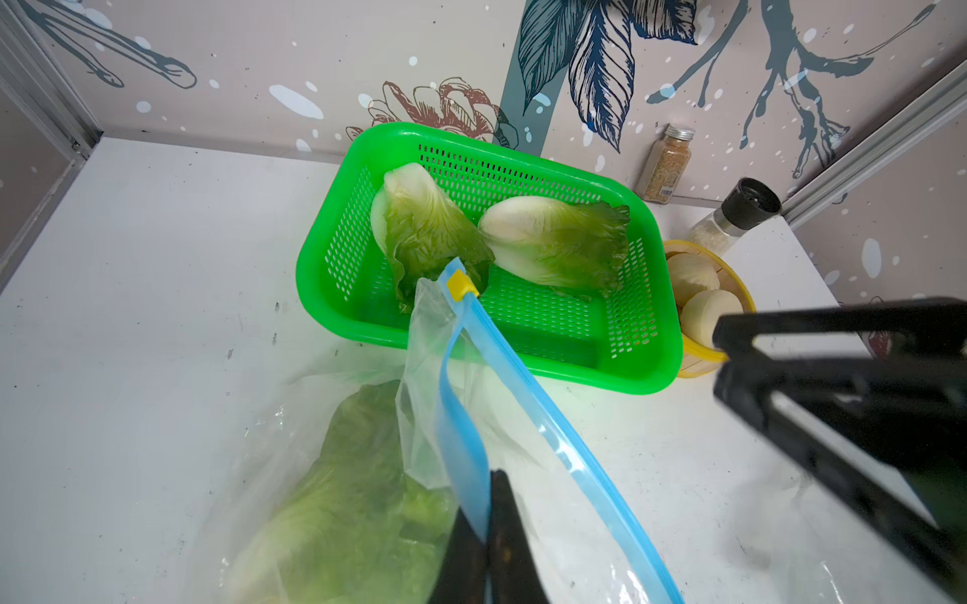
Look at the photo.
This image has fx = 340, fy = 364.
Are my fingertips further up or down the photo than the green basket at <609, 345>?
The fingertips are further down in the photo.
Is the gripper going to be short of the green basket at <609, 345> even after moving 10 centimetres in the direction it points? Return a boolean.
true
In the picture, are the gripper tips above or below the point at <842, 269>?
The gripper tips appear below the point at <842, 269> in the picture.
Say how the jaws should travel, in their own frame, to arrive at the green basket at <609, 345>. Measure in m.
The hand-frame displacement from the fingertips to the green basket at <609, 345> is 0.162 metres to the right, 0.158 metres down and 0.294 metres forward.
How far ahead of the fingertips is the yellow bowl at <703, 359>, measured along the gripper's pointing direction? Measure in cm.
Projected onto the approach axis, the distance from the fingertips to the yellow bowl at <703, 359> comes to 26.2 centimetres.
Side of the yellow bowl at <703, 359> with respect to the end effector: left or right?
Relative to the end effector, the yellow bowl at <703, 359> falls on the right.
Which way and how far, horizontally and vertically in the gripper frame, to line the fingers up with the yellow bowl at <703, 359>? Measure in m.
To center the yellow bowl at <703, 359> on the tool axis, the gripper moves 0.262 metres to the right and 0.156 metres down.
